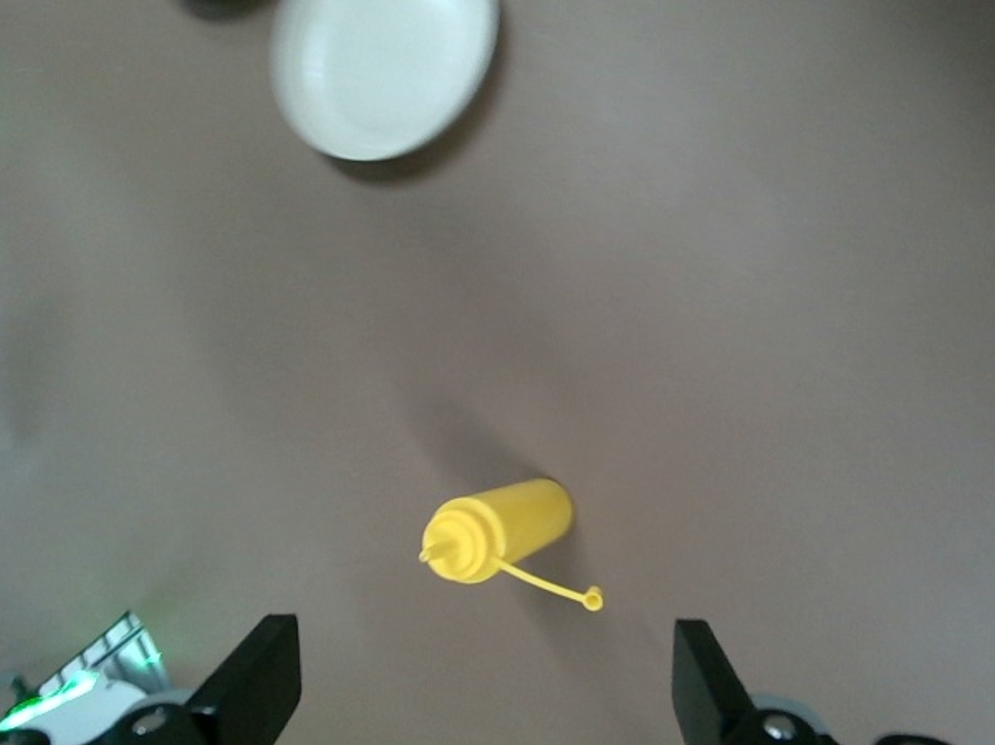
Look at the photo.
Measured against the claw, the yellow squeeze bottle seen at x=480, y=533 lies left.
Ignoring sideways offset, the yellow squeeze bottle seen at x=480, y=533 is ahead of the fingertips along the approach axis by 19.2 cm.
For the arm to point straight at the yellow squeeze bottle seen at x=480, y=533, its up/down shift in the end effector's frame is 3.7 cm down.
